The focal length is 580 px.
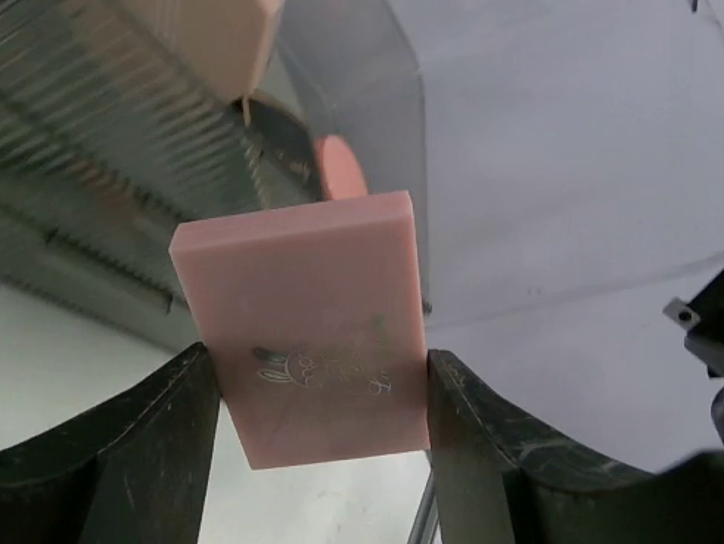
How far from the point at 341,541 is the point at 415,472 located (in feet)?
0.634

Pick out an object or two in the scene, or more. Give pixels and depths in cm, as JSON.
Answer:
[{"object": "small rectangular case", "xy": [311, 341], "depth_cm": 13.3}]

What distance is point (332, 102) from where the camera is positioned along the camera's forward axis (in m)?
0.675

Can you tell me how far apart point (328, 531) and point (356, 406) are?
0.358 metres

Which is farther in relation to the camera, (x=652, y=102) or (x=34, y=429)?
(x=652, y=102)

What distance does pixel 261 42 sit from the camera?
175mm

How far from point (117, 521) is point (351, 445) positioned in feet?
0.257

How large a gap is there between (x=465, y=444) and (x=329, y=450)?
0.200 ft

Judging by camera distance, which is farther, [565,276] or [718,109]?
[565,276]

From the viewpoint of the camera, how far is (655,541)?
4.4 centimetres

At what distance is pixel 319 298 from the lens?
12.7cm

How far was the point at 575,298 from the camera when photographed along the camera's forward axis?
662 millimetres

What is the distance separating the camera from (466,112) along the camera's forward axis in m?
0.637

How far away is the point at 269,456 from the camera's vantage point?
5.95 inches

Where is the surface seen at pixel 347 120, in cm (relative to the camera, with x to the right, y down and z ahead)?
(-1.7, -17.5, 67.7)

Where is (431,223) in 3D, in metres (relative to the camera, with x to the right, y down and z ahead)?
(0.081, -0.056, 0.683)

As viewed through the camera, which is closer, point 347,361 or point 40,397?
point 347,361

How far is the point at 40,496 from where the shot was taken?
6.0cm
